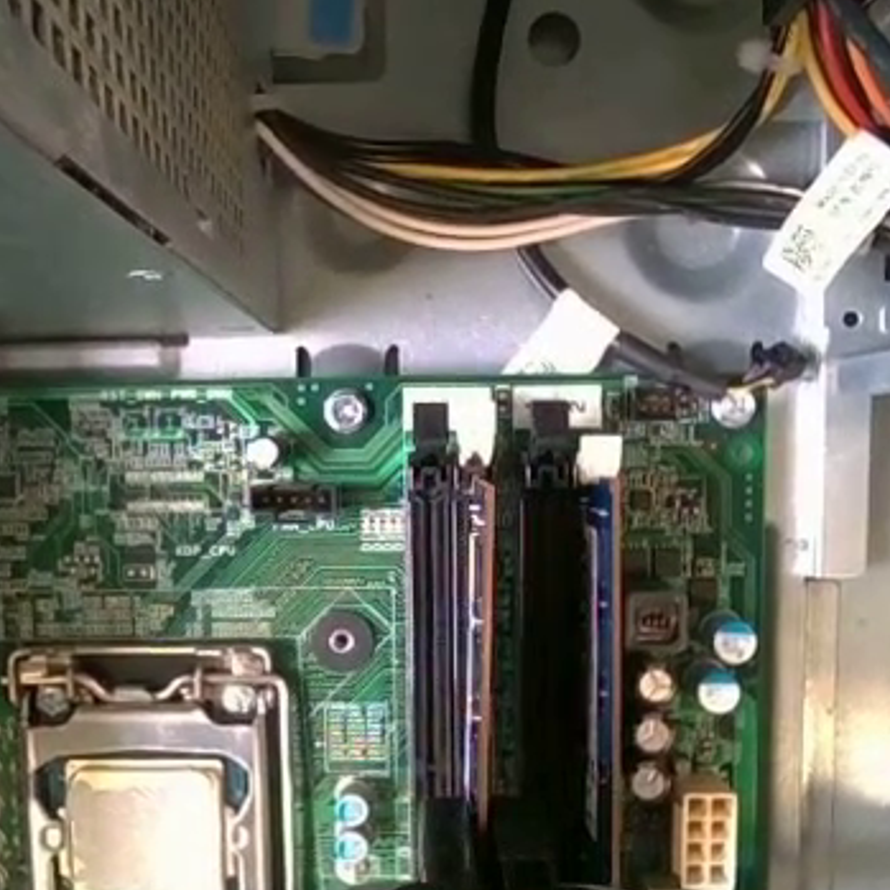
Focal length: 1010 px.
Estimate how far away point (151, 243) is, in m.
0.102
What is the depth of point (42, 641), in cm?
19.1
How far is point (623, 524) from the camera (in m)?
0.186
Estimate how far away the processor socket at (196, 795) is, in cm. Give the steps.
Real size ≈ 5.0 cm
Edges: (27, 814), (288, 786)
Size in the image = √((288 - 27)² + (814 - 786)²) = 262 px
Depth = focal length · real size / size in the image = 1010 · 5.0 / 262 = 19.3 cm
